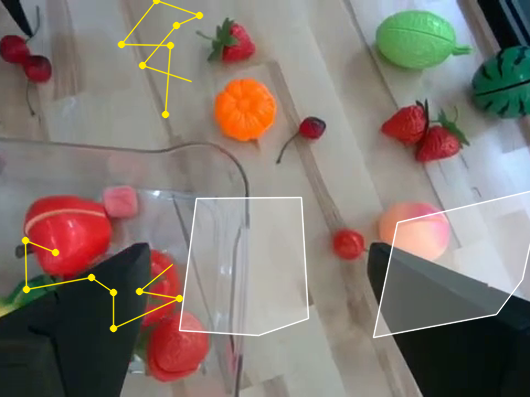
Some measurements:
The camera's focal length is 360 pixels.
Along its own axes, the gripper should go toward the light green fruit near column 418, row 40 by 0.149 m to the right and 0.075 m up.
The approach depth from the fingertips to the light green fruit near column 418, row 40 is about 0.246 m.
